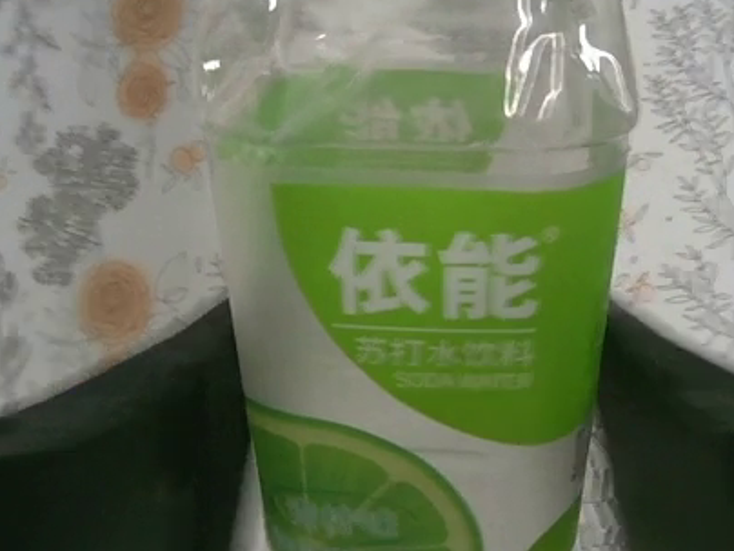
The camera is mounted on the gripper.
fingertips—the green label at (464, 297) distance? I need it in metres. No need to be exact. Leave out the unit.
0.06

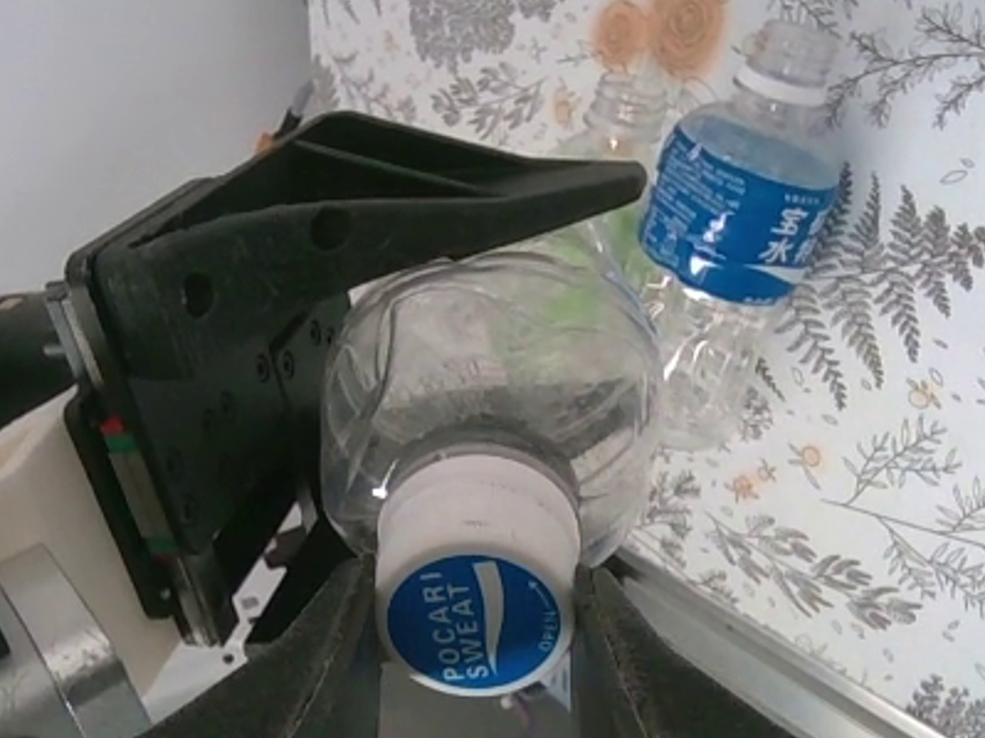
fingertips—the blue-labelled bottle at (749, 169) distance? I need it in metres. No need to be exact. Leave out the unit.
0.23

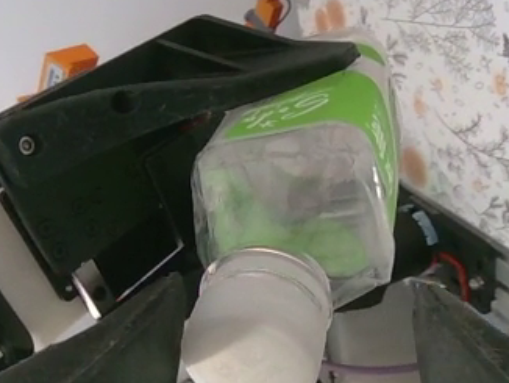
fingertips—the bottle at (294, 178) distance? I need it in metres. No need to be exact. Leave out the unit.
0.03

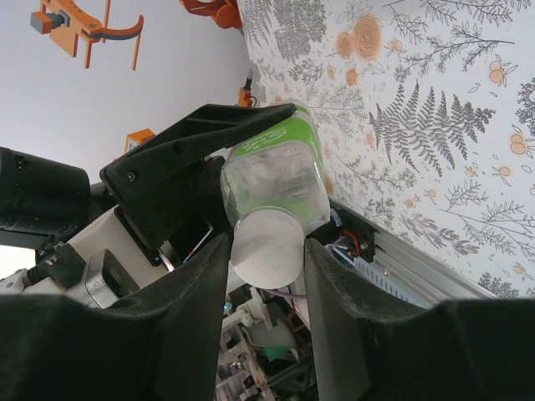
fingertips—the white cap at (266, 255) distance? I need it in metres. No need to be exact. Leave out the unit.
0.01

